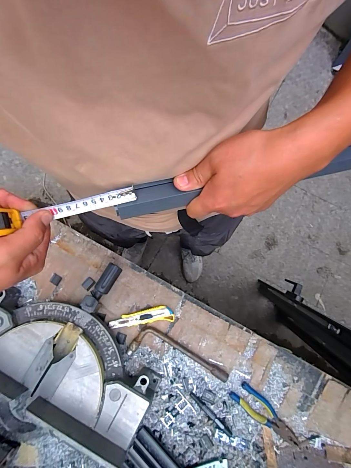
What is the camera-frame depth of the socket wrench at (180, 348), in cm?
66.3
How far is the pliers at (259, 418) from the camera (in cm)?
64.2
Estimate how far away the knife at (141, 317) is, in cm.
68.3
